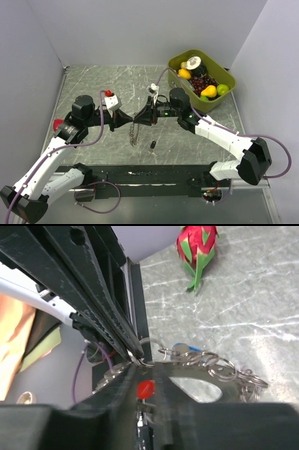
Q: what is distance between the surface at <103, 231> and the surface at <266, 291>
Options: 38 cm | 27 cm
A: 38 cm
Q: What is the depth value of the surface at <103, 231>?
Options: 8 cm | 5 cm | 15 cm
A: 15 cm
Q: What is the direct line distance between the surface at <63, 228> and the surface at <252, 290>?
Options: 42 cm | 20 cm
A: 42 cm
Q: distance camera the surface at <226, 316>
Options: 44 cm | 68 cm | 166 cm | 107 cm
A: 44 cm
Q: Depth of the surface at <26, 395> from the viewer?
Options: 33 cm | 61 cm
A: 61 cm
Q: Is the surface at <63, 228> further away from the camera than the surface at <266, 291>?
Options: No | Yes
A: No
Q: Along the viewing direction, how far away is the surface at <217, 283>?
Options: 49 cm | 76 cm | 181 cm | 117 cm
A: 49 cm
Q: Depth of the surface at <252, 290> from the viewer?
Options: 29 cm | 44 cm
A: 44 cm
